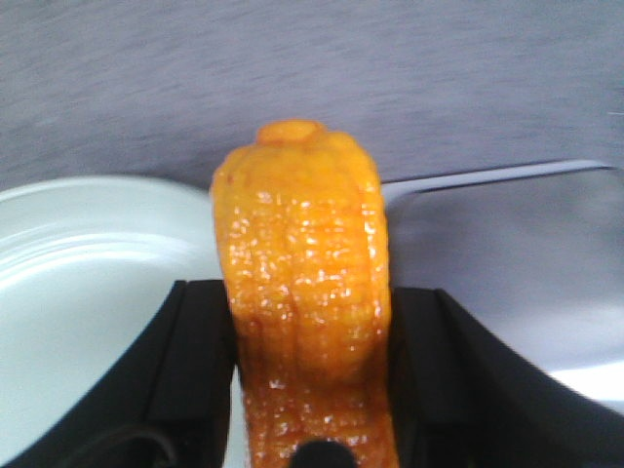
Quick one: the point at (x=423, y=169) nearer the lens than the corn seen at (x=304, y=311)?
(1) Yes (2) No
(2)
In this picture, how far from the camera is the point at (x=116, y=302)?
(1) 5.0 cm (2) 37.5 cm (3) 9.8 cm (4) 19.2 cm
(4)
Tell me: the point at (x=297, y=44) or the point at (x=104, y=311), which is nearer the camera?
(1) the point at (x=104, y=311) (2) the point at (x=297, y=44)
(1)
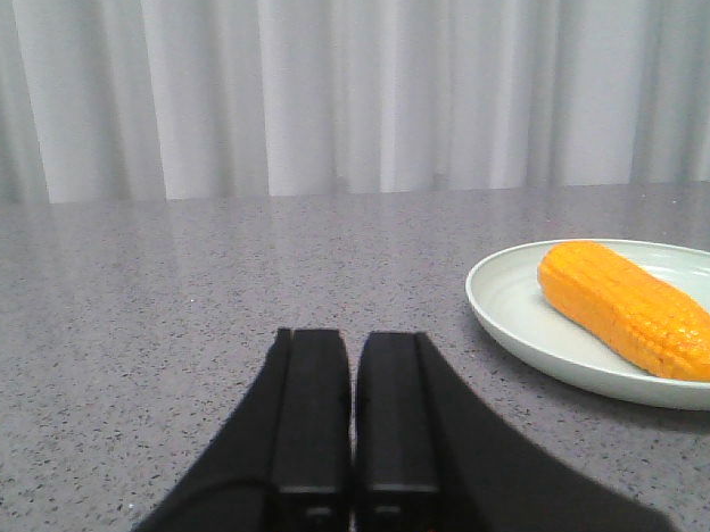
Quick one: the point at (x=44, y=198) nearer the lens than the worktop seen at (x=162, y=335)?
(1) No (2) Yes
(1)
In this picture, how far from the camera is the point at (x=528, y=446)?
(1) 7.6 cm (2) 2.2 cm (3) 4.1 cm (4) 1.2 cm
(1)
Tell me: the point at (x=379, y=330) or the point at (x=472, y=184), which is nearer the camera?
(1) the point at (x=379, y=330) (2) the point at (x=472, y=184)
(1)
